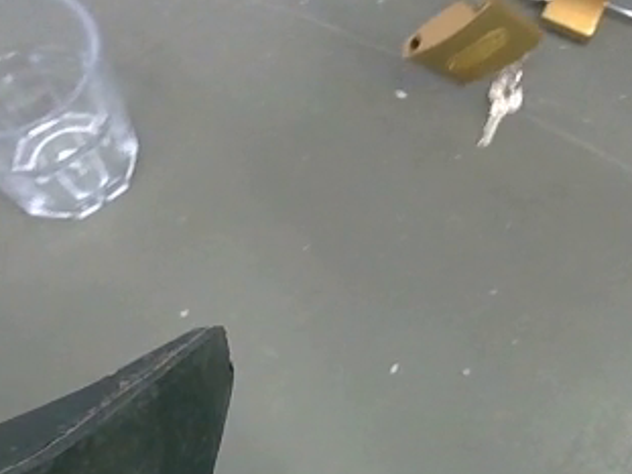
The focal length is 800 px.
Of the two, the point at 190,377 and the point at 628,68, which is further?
the point at 628,68

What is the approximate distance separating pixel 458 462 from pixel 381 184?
0.497 feet

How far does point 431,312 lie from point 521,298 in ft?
0.150

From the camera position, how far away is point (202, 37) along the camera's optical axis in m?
0.482

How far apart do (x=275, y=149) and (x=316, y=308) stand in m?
0.096

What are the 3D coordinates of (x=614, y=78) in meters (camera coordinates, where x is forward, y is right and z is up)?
(0.442, 0.173, 0.093)

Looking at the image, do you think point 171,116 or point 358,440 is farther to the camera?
point 171,116

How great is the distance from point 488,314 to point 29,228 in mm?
239

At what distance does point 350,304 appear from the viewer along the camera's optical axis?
15.65 inches

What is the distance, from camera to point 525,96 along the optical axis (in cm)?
44.2

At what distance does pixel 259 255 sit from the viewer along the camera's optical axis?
41.5cm

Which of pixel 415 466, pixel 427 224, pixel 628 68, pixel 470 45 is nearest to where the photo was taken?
pixel 415 466

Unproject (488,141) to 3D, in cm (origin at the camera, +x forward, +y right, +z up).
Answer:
(43.1, 9.6, 5.3)

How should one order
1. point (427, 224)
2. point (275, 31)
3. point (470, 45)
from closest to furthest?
point (470, 45) → point (427, 224) → point (275, 31)

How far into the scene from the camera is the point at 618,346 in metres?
0.372

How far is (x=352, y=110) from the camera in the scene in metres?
0.449

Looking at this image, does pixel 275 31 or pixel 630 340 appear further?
pixel 275 31

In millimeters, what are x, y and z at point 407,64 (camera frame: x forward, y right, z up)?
(460, 54, 100)

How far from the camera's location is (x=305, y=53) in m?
0.470

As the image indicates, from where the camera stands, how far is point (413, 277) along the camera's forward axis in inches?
15.76

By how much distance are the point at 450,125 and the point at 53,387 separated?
0.241 meters

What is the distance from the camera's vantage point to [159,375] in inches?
4.80

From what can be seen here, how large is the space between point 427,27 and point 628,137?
0.132 metres
